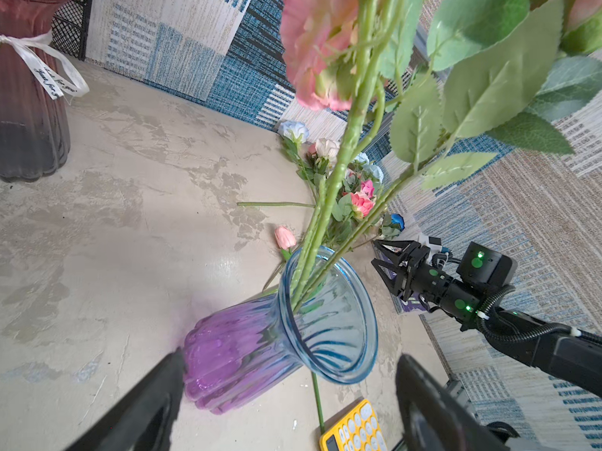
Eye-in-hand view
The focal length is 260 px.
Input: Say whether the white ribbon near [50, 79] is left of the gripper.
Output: yes
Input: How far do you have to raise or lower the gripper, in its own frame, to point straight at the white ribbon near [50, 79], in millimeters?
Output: up by 92
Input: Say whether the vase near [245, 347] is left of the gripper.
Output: yes
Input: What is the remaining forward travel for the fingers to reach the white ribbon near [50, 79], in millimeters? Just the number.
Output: 195
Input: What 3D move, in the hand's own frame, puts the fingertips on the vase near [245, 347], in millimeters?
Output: left by 39, down by 107, forward by 97
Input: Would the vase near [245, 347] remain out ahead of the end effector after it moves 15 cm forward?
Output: no
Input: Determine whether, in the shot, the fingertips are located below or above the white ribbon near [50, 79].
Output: below
